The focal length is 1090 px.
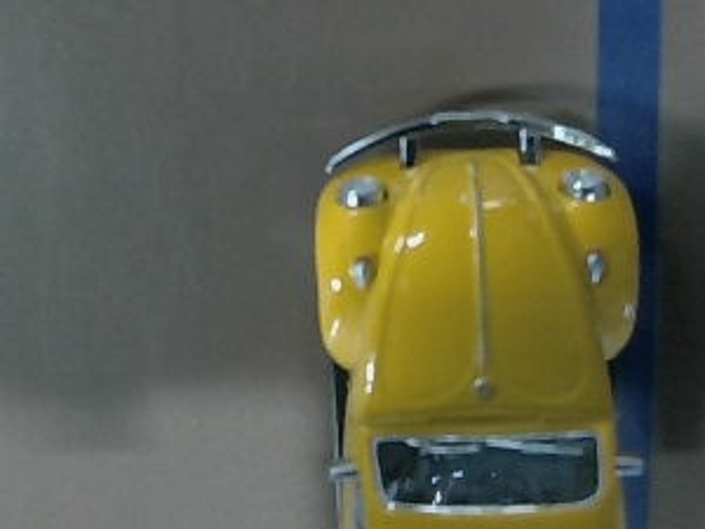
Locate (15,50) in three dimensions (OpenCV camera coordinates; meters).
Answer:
(-0.054, -0.034, 0.173)

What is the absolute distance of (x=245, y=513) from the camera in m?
0.193

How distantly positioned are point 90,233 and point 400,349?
59 millimetres

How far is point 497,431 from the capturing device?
0.496 ft

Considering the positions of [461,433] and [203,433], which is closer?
[461,433]

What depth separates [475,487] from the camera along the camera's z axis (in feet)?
0.493

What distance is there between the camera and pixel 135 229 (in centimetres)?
18.0

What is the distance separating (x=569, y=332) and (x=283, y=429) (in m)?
0.059

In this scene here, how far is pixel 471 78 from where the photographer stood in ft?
0.567

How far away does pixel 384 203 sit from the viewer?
161mm

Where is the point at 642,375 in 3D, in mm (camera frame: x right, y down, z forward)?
(49, 18, 185)

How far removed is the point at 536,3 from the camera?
169 millimetres

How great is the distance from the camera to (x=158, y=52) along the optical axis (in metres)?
0.172

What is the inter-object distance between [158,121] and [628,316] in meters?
0.080

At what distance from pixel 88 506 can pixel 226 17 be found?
0.290 ft

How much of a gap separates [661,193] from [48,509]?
118mm

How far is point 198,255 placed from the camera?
181mm

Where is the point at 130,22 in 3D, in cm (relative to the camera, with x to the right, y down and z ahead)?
(-3.5, -3.8, 17.1)

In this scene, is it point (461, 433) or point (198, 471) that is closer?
point (461, 433)

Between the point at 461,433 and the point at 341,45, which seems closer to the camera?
the point at 461,433
